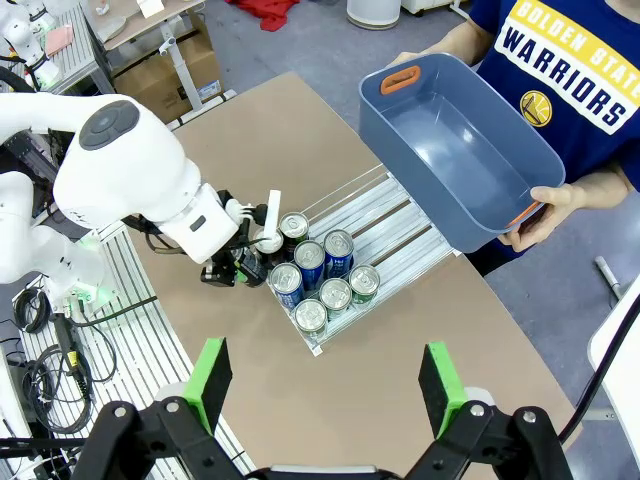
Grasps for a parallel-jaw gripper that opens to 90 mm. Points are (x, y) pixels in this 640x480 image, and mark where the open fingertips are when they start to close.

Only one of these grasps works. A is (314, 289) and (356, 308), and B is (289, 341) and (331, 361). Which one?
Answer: A

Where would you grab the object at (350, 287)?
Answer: [[319, 280], [352, 318]]

